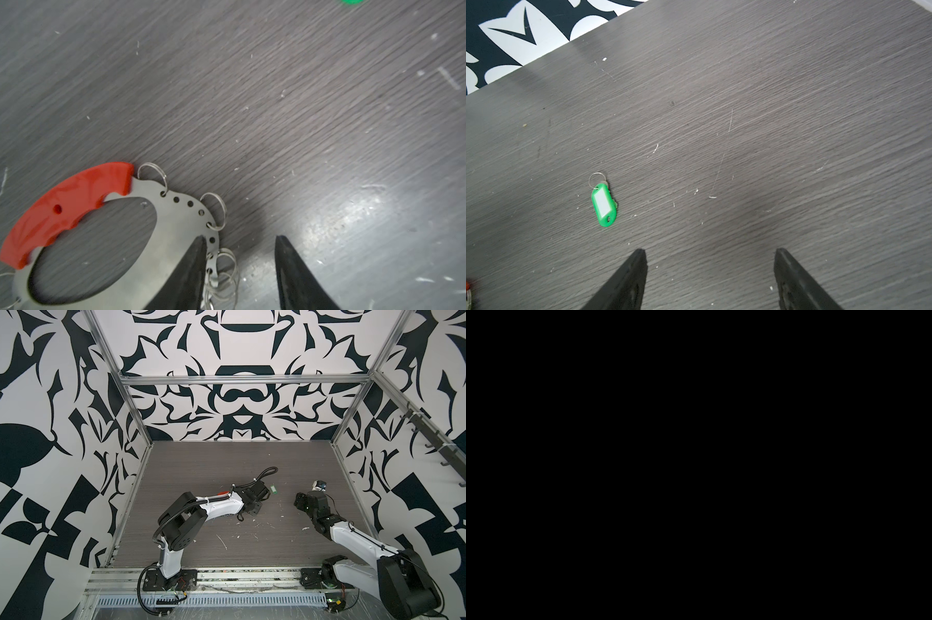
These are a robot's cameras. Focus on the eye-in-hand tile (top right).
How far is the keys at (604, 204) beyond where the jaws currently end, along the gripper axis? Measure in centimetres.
9.8

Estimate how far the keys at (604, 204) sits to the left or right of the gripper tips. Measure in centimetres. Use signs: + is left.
11.5

